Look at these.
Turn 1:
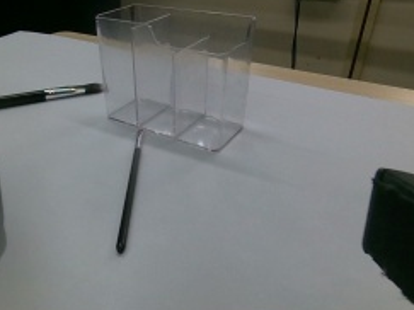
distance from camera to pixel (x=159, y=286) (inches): 8.0
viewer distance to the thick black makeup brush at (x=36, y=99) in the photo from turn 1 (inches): 15.2
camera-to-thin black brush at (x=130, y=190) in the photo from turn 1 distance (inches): 10.4
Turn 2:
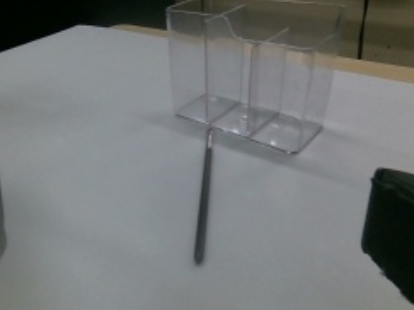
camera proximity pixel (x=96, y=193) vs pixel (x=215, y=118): pixel (x=96, y=193)
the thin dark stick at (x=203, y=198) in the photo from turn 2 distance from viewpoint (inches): 10.0
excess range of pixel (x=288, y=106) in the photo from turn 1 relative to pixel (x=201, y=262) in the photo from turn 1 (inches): 7.1
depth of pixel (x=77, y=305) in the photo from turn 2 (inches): 7.4
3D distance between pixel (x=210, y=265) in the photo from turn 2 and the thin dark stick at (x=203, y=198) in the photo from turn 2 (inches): 2.1
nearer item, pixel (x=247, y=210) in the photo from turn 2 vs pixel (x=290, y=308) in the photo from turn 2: pixel (x=290, y=308) in the photo from turn 2
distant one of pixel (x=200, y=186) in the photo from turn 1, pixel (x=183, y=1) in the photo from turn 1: pixel (x=183, y=1) in the photo from turn 1
